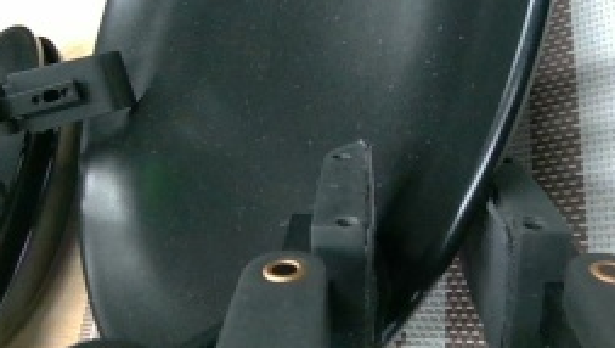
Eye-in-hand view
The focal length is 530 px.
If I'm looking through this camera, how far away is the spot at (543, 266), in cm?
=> 6.7 cm
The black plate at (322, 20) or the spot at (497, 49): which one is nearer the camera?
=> The spot at (497, 49)
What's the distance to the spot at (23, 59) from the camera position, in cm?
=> 32.4 cm
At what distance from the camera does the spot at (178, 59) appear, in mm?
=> 226 mm
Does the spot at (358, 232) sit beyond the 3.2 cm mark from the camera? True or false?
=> True
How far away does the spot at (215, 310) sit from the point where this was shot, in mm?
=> 160 mm
